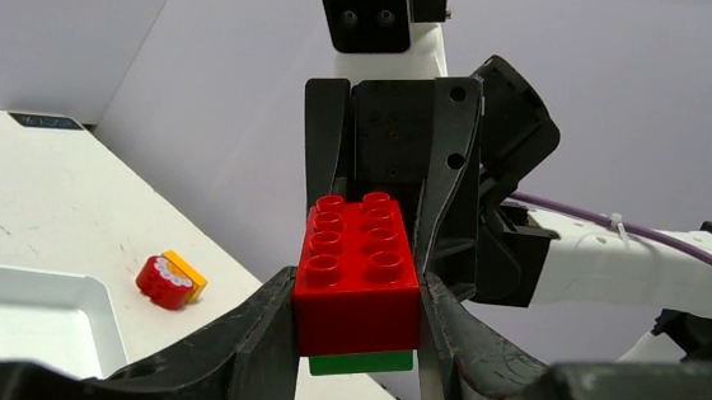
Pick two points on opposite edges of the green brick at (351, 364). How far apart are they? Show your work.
Actual size ≈ 2.8 cm
Edges: (309, 367), (412, 360)
Size in the image = √((412 − 309)² + (367 − 360)²) = 103 px
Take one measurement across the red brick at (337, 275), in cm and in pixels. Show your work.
Actual size ≈ 3.1 cm
Edges: (296, 279), (414, 268)
Size in the image = √((414 − 296)² + (279 − 268)²) = 119 px
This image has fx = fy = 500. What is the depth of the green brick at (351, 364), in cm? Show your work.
Distance from the camera = focal length × actual size / size in the image = 500 × 2.8 / 103 = 13.6 cm
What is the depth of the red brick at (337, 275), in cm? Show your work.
Distance from the camera = focal length × actual size / size in the image = 500 × 3.1 / 119 = 13.0 cm
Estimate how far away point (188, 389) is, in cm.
6.2
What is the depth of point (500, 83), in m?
0.305
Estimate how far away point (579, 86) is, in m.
0.668
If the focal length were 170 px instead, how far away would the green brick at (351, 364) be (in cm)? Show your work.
Distance from the camera = focal length × actual size / size in the image = 170 × 2.8 / 103 = 4.6 cm
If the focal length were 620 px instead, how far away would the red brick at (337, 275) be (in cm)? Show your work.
Distance from the camera = focal length × actual size / size in the image = 620 × 3.1 / 119 = 16.2 cm
